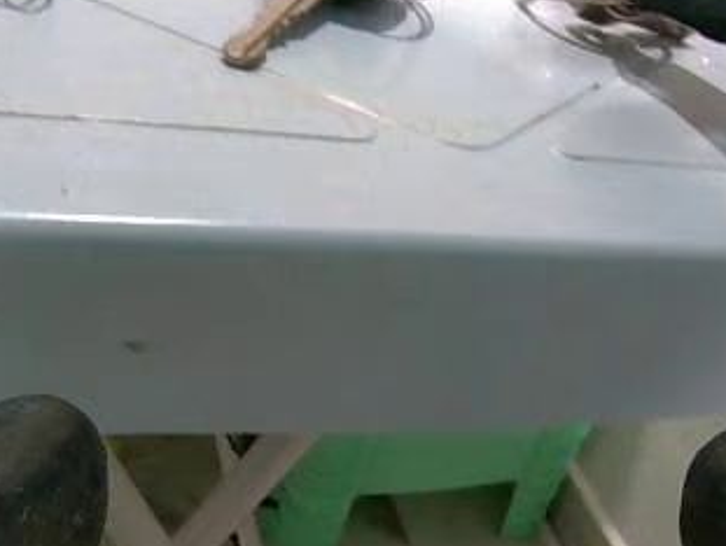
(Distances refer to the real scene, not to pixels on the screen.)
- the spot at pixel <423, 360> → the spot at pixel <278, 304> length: 3.2 cm
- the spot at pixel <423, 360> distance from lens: 17.2 cm
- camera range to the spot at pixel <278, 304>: 15.6 cm
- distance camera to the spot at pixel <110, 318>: 14.7 cm
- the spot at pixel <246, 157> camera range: 16.3 cm
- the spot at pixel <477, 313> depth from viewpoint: 17.0 cm
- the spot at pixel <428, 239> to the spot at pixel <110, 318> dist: 5.4 cm
